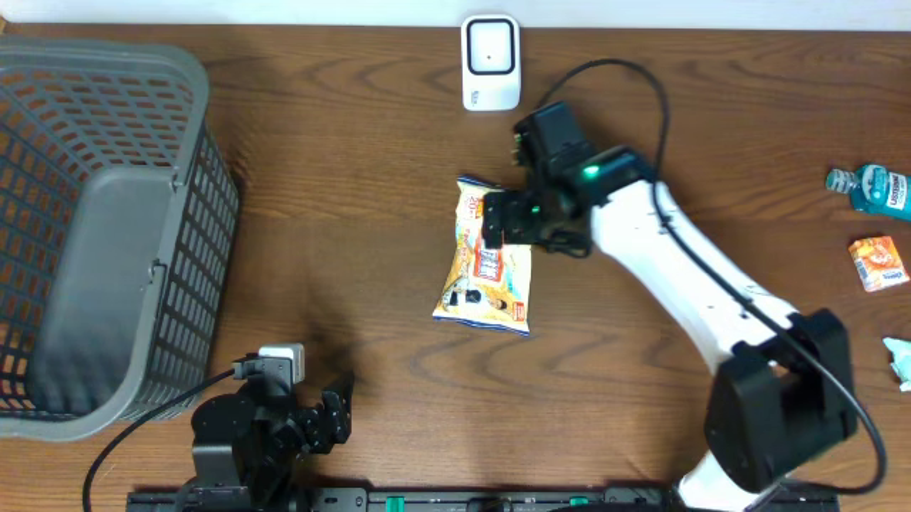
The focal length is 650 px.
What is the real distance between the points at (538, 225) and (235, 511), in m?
0.419
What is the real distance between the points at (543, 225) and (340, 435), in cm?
32.5
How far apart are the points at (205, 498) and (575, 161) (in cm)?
47.1
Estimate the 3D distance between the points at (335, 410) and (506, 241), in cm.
26.8
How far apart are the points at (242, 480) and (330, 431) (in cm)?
14.3
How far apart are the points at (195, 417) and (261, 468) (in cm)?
9.0
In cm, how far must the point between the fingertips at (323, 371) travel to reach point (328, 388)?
8.3
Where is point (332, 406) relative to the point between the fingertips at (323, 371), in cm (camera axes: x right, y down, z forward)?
2.6, 2.3, -8.2
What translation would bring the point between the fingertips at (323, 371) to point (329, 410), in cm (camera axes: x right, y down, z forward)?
2.3, 2.8, -8.1
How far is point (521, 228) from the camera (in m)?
0.745
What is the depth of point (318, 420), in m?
0.692
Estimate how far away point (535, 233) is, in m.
0.742
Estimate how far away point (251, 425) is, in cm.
59.3
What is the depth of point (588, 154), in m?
0.640
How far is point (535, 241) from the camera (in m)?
0.747
